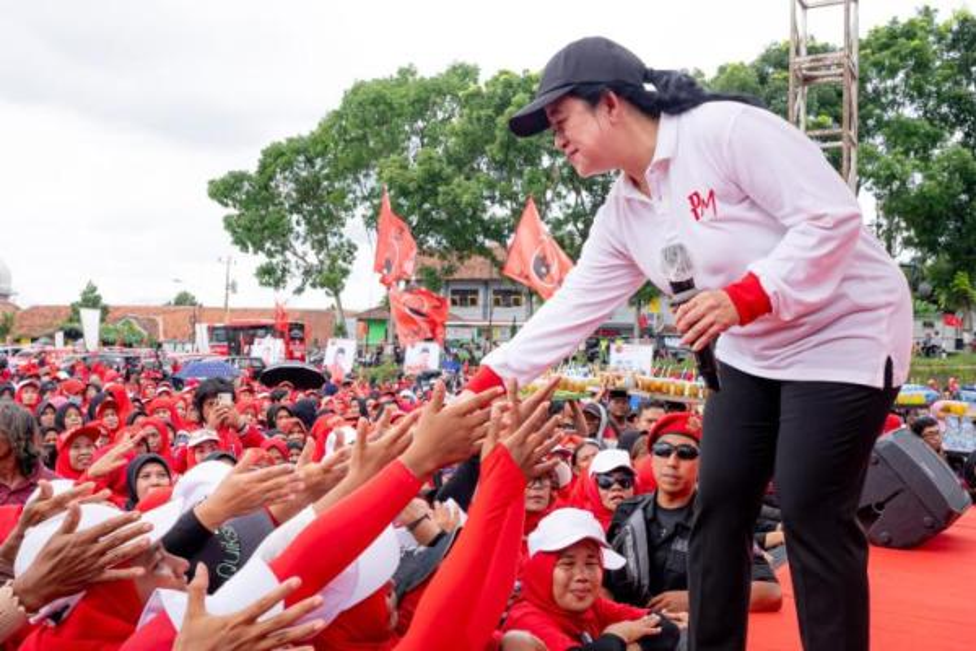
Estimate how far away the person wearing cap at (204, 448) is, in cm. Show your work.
Edges: (186, 461), (218, 436)
Physical size ≈ 28.8 cm
Apparent size = √((218 − 186)² + (461 − 436)²) = 41 px
Focal length ≈ 880 px
Depth = focal length × physical size ÷ apparent size = 880 × 28.8 ÷ 41 = 618.1 cm
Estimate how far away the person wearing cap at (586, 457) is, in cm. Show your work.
Edges: (593, 438), (574, 477)
Physical size ≈ 28.9 cm
Apparent size = √((593 − 574)² + (477 − 438)²) = 43 px
Depth = focal length × physical size ÷ apparent size = 880 × 28.9 ÷ 43 = 591.4 cm
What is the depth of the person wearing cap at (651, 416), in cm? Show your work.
Edges: (662, 401), (636, 428)
Physical size ≈ 31.8 cm
Apparent size = √((662 − 636)² + (428 − 401)²) = 37 px
Depth = focal length × physical size ÷ apparent size = 880 × 31.8 ÷ 37 = 756.3 cm
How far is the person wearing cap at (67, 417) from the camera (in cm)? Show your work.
Edges: (66, 401), (66, 431)
Physical size ≈ 26.7 cm
Apparent size = 431 − 401 = 30 px
Depth = focal length × physical size ÷ apparent size = 880 × 26.7 ÷ 30 = 783.2 cm
